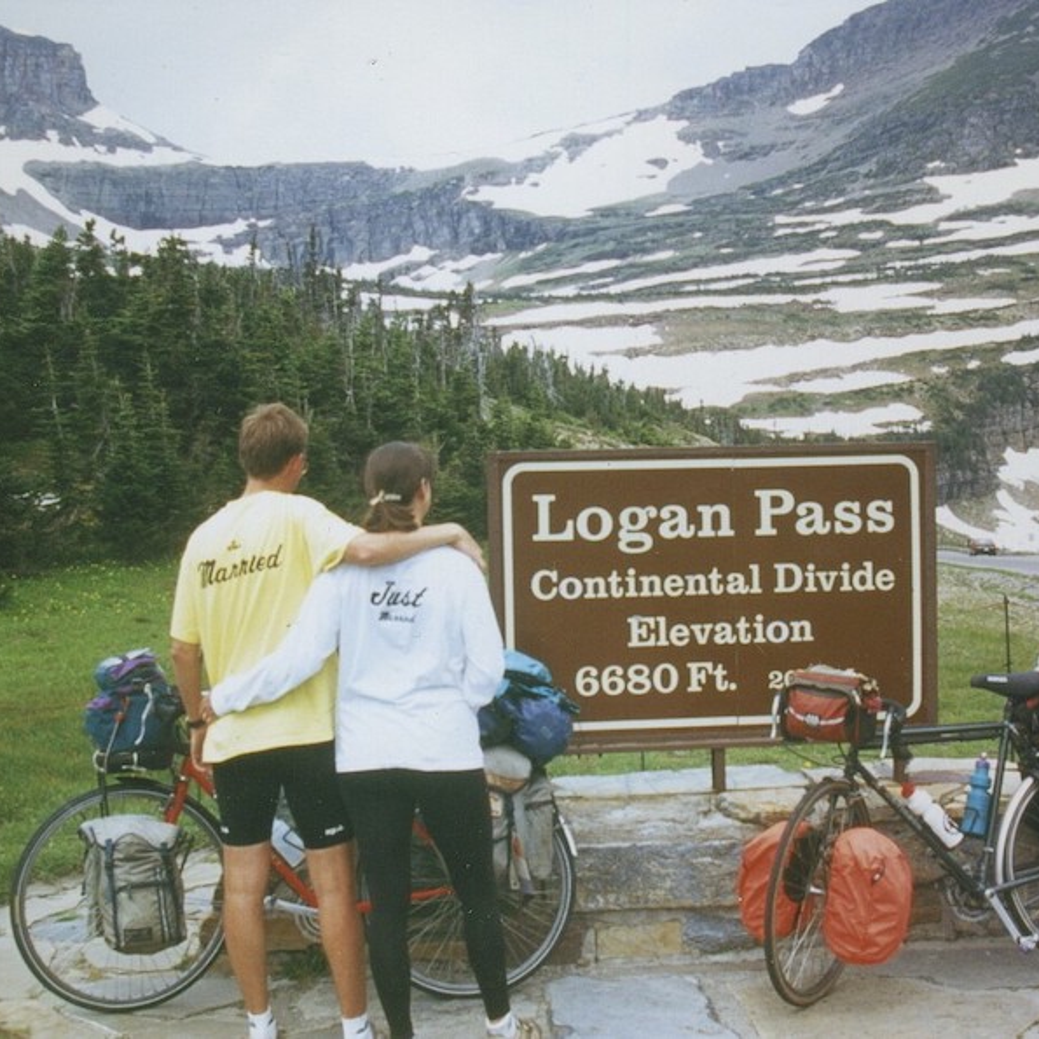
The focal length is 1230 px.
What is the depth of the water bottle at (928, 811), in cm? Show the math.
Endpoints: (902, 785), (960, 843)
Real size ≈ 30.0 cm
Size in the image = sqrt((960 - 902)^2 + (843 - 785)^2) = 82 px
Distance from the camera = focal length * real size / size in the image = 1230 * 30.0 / 82 = 450.0 cm
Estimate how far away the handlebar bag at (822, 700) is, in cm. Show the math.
Endpoints: (775, 704), (884, 704)
Real size ≈ 38.1 cm
Size in the image = 884 - 775 = 109 px
Distance from the camera = focal length * real size / size in the image = 1230 * 38.1 / 109 = 429.9 cm
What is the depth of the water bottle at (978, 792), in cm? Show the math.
Endpoints: (983, 756), (972, 837)
Real size ≈ 30.5 cm
Size in the image = sqrt((983 - 972)^2 + (837 - 756)^2) = 82 px
Distance from the camera = focal length * real size / size in the image = 1230 * 30.5 / 82 = 457.5 cm
